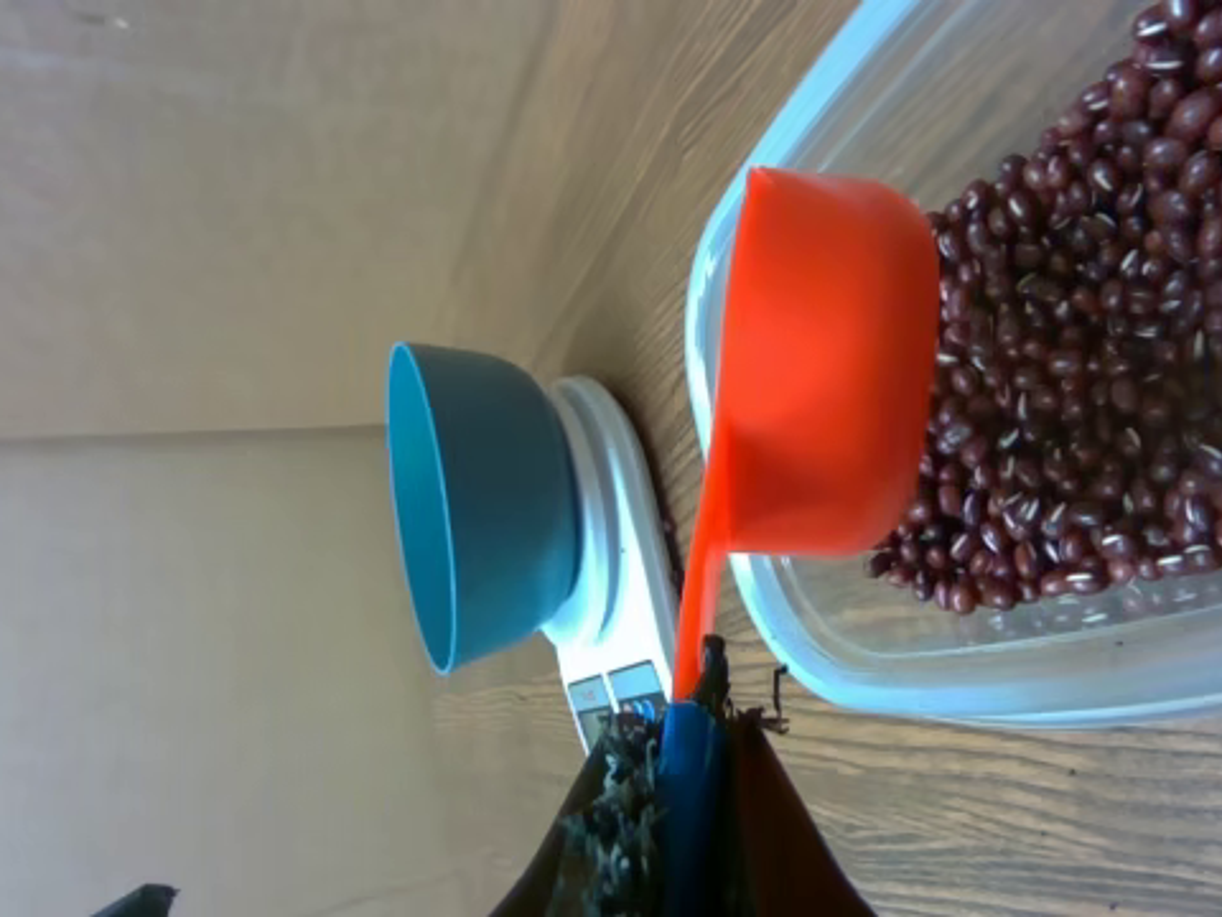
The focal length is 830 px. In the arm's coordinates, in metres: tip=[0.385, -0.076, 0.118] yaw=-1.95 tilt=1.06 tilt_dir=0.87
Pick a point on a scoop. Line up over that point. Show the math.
Scoop: at (826, 370)
Spot straight below the gripper: (1064, 654)
Offset right in the picture ~ -0.014 m
Offset up in the picture ~ 0.043 m
Picture right, in the arm's axes = (cos(yaw), sin(yaw)) = (cos(-1.95), sin(-1.95)) = (-0.370, -0.929)
Picture up, in the arm's axes = (-sin(yaw), cos(yaw)) = (0.929, -0.370)
Move = offset right * picture right + offset up * picture up = -0.014 * (-0.370, -0.929) + 0.043 * (0.929, -0.370) = (0.045, -0.003) m
Goal = tip + move = (0.385, -0.076) + (0.045, -0.003) = (0.430, -0.079) m
Distance to move = sqrt(0.045**2 + (-0.003)**2) = 0.045 m
Lined up to begin with (within 0.02 m)? 0.045 >= 0.02, so no
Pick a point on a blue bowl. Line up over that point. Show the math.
Blue bowl: at (487, 500)
Spot straight below the gripper: (1064, 654)
Offset right in the picture ~ -0.269 m
Offset up in the picture ~ -0.023 m, ignoring height (the point only appears above the landing spot because of the viewpoint)
Picture right, in the arm's axes = (cos(yaw), sin(yaw)) = (cos(-1.95), sin(-1.95)) = (-0.370, -0.929)
Picture up, in the arm's axes = (-sin(yaw), cos(yaw)) = (0.929, -0.370)
Move = offset right * picture right + offset up * picture up = -0.269 * (-0.370, -0.929) + (-0.023) * (0.929, -0.370) = (0.078, 0.258) m
Goal = tip + move = (0.385, -0.076) + (0.078, 0.258) = (0.463, 0.182) m
Distance to move = sqrt(0.078**2 + 0.258**2) = 0.270 m
Lined up to begin with (within 0.02 m)? 0.270 >= 0.02, so no
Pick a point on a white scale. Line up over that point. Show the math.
White scale: at (609, 632)
Spot straight below the gripper: (1064, 654)
Offset right in the picture ~ -0.295 m
Offset up in the picture ~ -0.102 m, ignoring height (the point only appears above the landing spot because of the viewpoint)
Picture right, in the arm's axes = (cos(yaw), sin(yaw)) = (cos(-1.95), sin(-1.95)) = (-0.370, -0.929)
Picture up, in the arm's axes = (-sin(yaw), cos(yaw)) = (0.929, -0.370)
Move = offset right * picture right + offset up * picture up = -0.295 * (-0.370, -0.929) + (-0.102) * (0.929, -0.370) = (0.014, 0.312) m
Goal = tip + move = (0.385, -0.076) + (0.014, 0.312) = (0.399, 0.236) m
Distance to move = sqrt(0.014**2 + 0.312**2) = 0.312 m
Lined up to begin with (within 0.02 m)? 0.312 >= 0.02, so no
